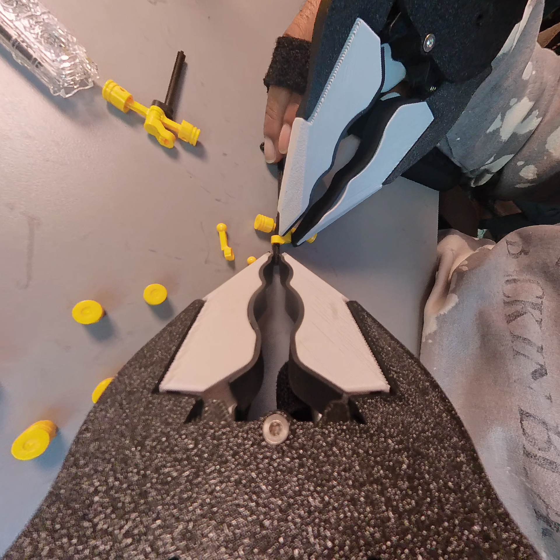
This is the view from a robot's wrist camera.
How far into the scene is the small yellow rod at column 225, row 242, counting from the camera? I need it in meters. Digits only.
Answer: 0.137
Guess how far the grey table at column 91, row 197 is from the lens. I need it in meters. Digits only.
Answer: 0.112
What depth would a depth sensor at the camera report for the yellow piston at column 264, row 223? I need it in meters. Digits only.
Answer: 0.150
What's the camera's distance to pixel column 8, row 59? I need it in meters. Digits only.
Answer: 0.103
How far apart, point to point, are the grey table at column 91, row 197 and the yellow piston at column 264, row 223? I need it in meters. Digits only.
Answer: 0.088
